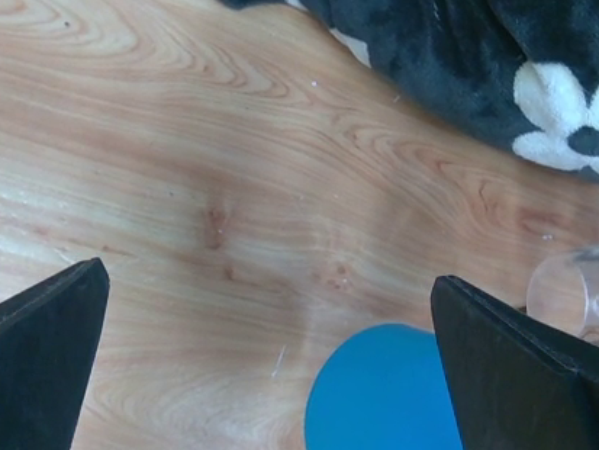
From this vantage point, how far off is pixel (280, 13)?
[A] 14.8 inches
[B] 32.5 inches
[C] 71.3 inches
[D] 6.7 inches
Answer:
[A]
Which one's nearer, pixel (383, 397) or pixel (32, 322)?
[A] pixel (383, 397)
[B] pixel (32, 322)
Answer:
[B]
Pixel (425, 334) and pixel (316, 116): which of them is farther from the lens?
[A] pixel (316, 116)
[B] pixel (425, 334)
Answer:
[A]
